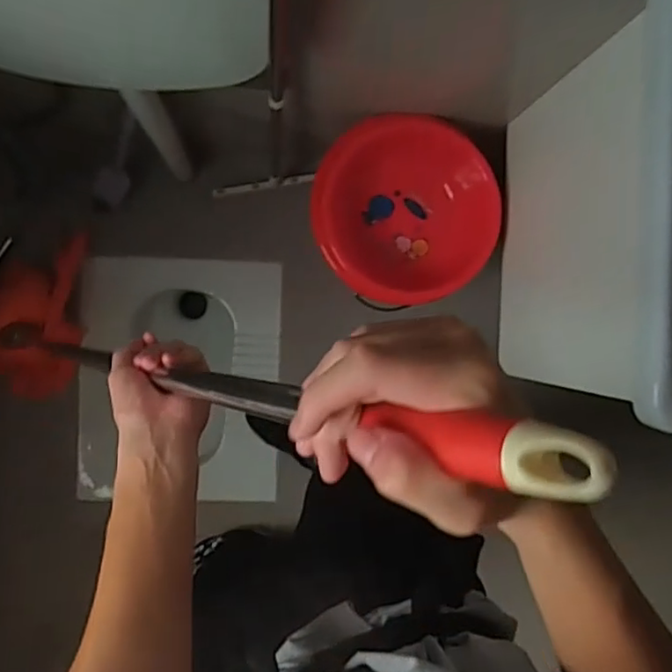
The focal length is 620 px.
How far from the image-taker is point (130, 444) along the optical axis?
1.519 ft

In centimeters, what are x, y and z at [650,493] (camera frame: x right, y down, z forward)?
(90.7, 45.3, 177.7)

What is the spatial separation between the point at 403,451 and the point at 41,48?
85.5 centimetres

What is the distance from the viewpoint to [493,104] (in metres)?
1.264

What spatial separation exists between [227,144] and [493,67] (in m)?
0.563

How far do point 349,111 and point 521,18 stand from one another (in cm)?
45.3

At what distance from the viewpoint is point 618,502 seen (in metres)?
1.864

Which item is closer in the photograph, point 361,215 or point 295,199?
point 361,215

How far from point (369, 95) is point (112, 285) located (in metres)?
0.737

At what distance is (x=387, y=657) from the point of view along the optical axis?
1.270 ft

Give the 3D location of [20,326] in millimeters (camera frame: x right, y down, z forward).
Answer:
(-622, -18, 1215)

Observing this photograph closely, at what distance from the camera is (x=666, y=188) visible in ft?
2.171

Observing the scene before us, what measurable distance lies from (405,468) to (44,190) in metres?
1.298

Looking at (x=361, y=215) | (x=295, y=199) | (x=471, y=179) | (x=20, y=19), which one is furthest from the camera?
(x=295, y=199)

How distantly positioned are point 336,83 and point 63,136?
614 millimetres

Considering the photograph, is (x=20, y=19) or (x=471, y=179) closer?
(x=20, y=19)

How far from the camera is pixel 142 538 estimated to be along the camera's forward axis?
1.375ft

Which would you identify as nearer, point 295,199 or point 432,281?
point 432,281

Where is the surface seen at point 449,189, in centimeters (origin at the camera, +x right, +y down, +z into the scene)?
(21.8, -28.2, 118.7)

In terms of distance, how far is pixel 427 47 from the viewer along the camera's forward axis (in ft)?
4.267

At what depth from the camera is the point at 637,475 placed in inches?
70.88

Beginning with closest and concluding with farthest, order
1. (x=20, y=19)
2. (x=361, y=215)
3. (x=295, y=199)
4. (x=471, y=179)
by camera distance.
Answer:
(x=20, y=19)
(x=471, y=179)
(x=361, y=215)
(x=295, y=199)

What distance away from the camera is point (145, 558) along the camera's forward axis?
0.409 meters
